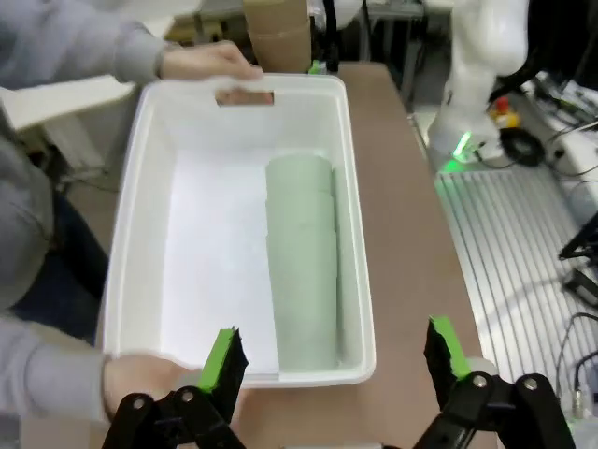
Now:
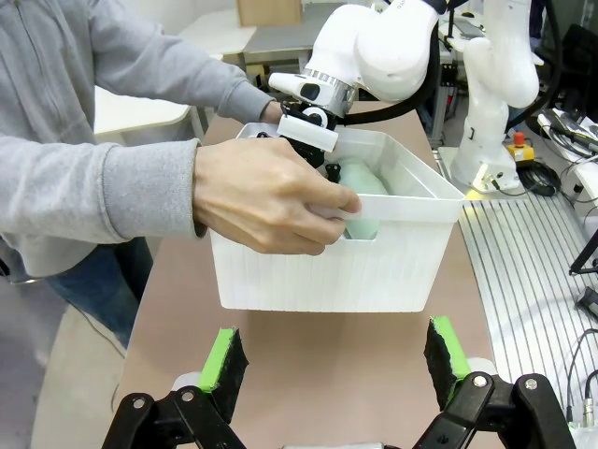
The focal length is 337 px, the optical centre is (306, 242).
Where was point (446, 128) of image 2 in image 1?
[415, 85]
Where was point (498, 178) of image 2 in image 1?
[480, 147]
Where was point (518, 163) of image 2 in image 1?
[500, 131]
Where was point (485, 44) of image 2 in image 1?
[473, 4]
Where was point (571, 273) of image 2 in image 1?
[560, 258]
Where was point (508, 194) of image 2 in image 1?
[491, 166]
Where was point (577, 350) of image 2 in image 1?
[566, 337]
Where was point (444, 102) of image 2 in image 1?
[413, 58]
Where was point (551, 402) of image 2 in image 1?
on the gripper
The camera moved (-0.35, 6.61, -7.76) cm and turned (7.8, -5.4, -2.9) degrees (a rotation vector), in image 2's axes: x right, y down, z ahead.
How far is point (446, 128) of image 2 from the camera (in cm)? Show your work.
Match in image 1: (415, 85)
Lens distortion: too large to triangulate
Depth by eye ~ 253.2 cm
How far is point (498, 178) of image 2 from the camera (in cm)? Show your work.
Match in image 1: (480, 147)
Lens distortion: too large to triangulate
Depth by eye ~ 84.8 cm
